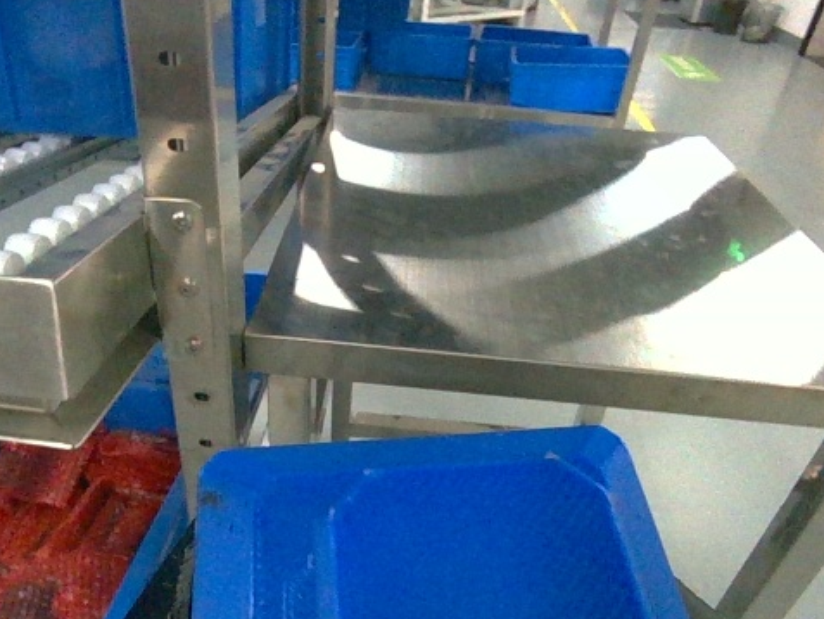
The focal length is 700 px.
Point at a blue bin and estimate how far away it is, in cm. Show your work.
Pixel: (422, 600)
Edges: (194, 598), (679, 598)
Size in the image = 679 - 194 = 485 px
True size ≈ 4.5 cm
Depth = focal length · true size / size in the image = 700 · 4.5 / 485 = 6.5 cm
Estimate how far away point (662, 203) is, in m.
0.81
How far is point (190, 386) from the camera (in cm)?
53.4
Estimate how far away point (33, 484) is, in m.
0.92
